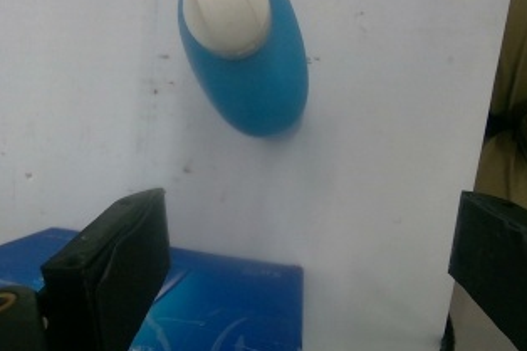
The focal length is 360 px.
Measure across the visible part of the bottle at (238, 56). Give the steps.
Actual size ≈ 5.3 cm
Edge pixels: (192, 68), (303, 40)
Size in pixels = √((303 − 192)² + (68 − 40)²) = 114 px
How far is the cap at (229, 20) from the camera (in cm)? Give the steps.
Actual size ≈ 3.2 cm
Edge pixels: (185, 20), (269, 20)
Size in pixels = 269 − 185 = 84 px
Distance from the camera = focal length × actual size / size in pixels = 360 × 3.2 / 84 = 13.7 cm
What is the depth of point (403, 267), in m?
0.332
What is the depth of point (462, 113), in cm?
31.4
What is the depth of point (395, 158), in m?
0.322
